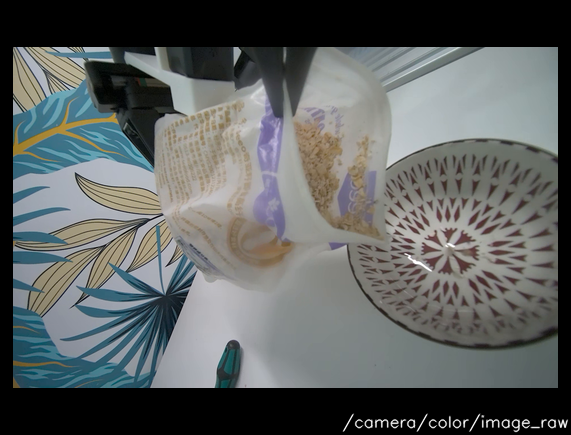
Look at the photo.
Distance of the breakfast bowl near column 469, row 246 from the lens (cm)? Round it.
13 centimetres.

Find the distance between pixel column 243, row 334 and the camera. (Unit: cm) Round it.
31 centimetres.

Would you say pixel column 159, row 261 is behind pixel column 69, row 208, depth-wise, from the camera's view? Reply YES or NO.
YES.

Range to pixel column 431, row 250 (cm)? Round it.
15 centimetres.

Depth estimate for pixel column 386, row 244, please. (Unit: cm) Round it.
16 centimetres.

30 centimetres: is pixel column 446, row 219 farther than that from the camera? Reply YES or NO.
NO.

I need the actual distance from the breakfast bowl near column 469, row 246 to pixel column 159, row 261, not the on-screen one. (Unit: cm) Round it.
67 centimetres.

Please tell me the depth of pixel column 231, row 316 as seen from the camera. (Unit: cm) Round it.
35 centimetres.

